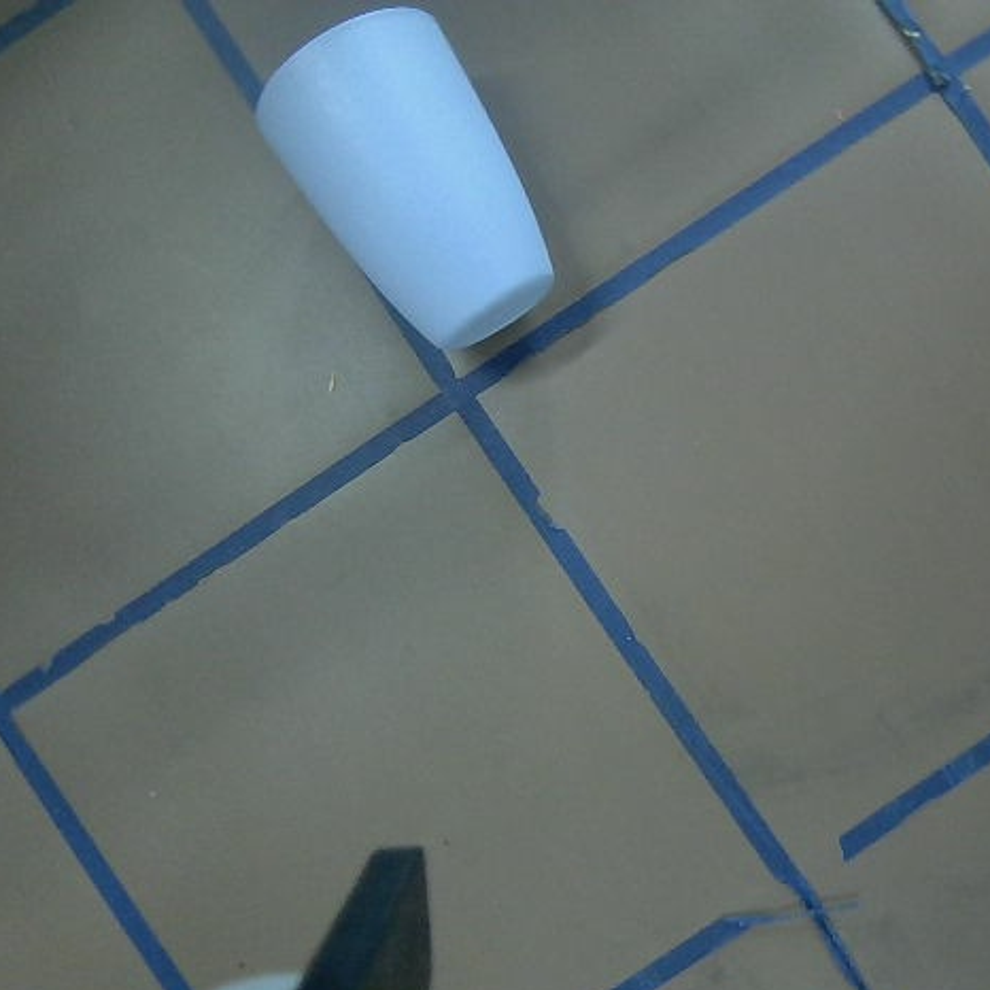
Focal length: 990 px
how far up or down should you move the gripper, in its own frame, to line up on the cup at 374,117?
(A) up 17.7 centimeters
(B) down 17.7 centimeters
(A) up 17.7 centimeters
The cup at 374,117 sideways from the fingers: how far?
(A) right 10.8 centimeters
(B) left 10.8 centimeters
(B) left 10.8 centimeters
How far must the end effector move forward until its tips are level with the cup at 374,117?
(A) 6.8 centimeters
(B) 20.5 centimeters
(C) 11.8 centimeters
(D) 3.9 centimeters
(B) 20.5 centimeters
